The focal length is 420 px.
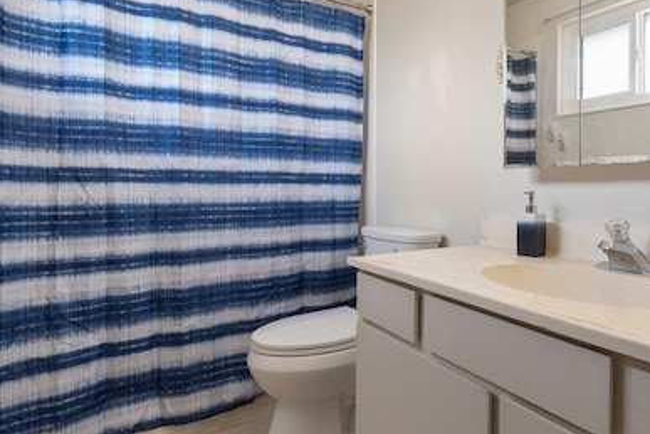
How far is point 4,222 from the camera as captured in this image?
162cm

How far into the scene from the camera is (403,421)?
1047 mm

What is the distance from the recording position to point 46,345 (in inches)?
67.9

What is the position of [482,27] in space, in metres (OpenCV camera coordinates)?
(0.58, -0.69, 1.40)

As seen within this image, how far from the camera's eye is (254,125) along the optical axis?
196 cm

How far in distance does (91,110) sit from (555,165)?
65.1 inches

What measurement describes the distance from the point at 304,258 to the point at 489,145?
1072 mm

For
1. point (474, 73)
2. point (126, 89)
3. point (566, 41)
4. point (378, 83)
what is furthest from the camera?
point (378, 83)

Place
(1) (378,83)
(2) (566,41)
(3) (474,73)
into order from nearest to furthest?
(2) (566,41) < (3) (474,73) < (1) (378,83)

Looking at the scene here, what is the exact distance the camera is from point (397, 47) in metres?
1.93

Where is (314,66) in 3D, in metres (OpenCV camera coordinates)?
(-0.03, -0.75, 2.06)

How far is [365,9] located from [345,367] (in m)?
1.72

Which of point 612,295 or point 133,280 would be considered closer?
point 612,295

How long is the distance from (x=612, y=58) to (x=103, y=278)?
189 centimetres

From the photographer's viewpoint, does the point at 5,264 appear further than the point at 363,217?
No

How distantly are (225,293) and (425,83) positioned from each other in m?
1.27

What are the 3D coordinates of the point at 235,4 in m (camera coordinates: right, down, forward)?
(-0.38, -0.95, 1.88)

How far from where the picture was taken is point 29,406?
1.70 meters

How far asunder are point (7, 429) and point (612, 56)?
221 cm

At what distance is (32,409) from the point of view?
1709 mm

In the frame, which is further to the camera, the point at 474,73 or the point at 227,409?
the point at 227,409

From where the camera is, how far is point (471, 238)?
5.01 ft

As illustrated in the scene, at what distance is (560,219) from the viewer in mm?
1180
